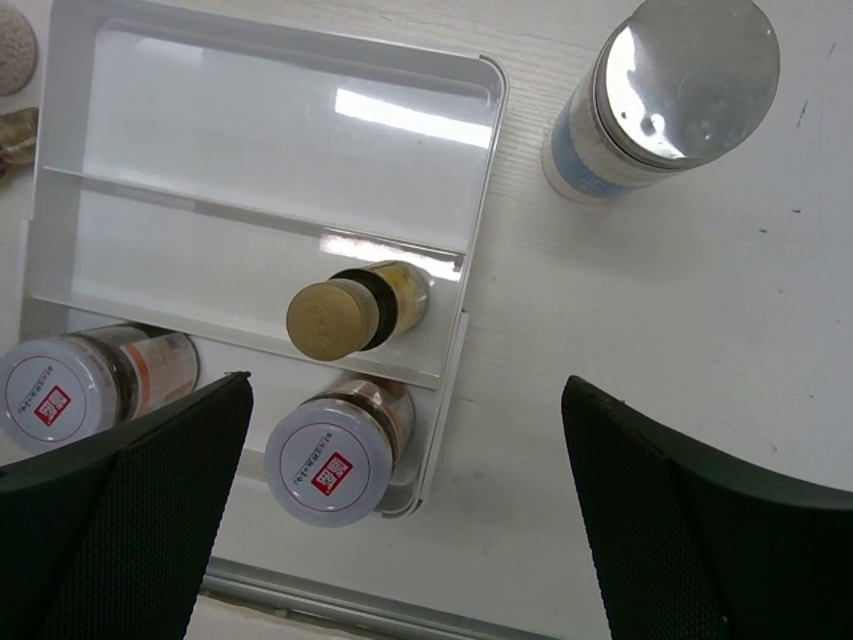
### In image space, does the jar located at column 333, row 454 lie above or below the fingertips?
below

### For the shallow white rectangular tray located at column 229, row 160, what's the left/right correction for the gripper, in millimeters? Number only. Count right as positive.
-121

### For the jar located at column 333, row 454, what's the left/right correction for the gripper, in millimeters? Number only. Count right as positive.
-38

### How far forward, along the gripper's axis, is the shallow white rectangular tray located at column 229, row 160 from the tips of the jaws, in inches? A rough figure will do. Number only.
8

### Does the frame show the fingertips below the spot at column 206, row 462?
no

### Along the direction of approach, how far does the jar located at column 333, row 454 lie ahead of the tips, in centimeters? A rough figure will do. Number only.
3

